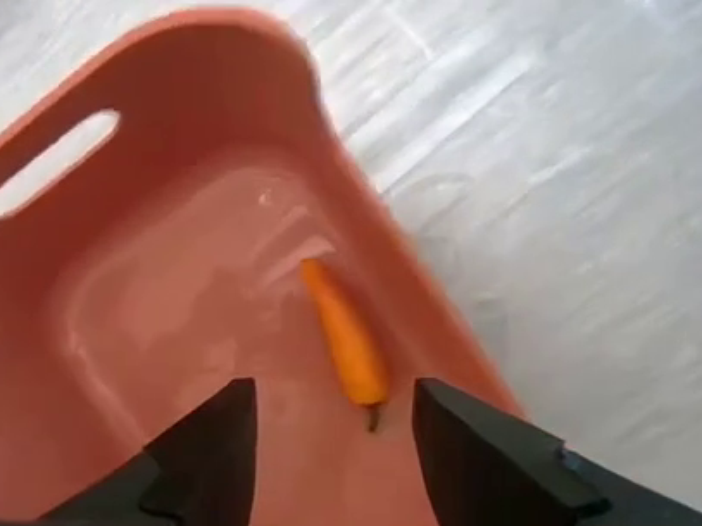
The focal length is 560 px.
If this picture were projected onto a screen, which side would the terracotta basket at pixel (56,321) be on for the audience in front: right or left? left
Should the operator aim the camera further left or right to push the terracotta basket at pixel (56,321) out of the frame sooner? right
